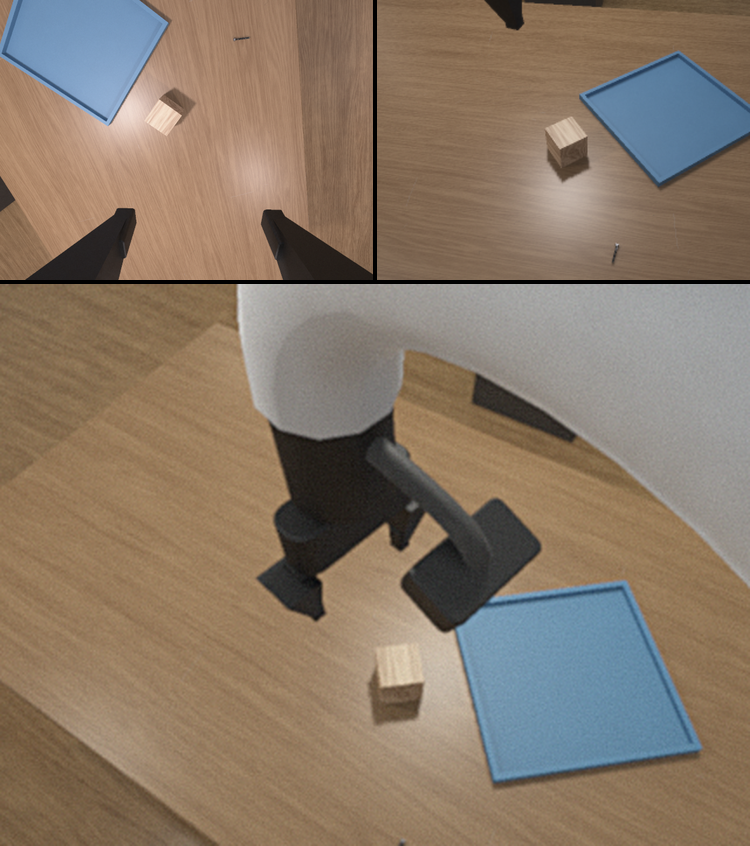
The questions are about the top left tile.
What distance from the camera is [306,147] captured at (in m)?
1.070

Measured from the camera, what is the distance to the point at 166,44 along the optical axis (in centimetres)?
35.6

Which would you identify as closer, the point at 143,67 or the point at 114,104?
the point at 143,67

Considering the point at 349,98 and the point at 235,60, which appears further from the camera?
the point at 349,98

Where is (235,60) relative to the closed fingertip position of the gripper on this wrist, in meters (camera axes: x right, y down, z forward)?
(0.076, -0.177, 0.242)

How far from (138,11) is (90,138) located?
9.96 inches

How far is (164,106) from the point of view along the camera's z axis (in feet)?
1.142

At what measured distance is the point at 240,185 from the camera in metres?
0.447

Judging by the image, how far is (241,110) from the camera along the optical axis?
1.272 ft

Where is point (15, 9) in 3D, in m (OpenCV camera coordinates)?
(-0.277, -0.212, 0.343)

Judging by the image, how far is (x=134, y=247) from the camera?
1.749 ft

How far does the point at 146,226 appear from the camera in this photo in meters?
0.506

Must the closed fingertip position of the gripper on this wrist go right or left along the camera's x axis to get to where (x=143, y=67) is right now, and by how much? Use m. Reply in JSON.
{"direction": "left", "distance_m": 0.082}

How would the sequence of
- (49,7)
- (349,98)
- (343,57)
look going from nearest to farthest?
(49,7) → (343,57) → (349,98)

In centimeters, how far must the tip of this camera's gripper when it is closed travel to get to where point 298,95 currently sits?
34.1

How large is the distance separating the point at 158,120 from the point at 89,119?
15.7 cm

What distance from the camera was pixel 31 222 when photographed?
0.526m

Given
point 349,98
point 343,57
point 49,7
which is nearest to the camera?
point 49,7

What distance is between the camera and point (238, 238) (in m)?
0.500

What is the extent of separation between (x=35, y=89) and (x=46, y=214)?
30.7 cm

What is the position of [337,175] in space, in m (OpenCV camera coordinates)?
(0.800, 0.186, 1.115)

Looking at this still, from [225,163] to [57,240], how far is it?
0.475 meters

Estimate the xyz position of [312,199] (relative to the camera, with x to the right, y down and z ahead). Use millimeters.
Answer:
(706, 334, 1180)

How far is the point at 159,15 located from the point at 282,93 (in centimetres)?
24.6

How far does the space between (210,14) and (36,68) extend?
321 millimetres
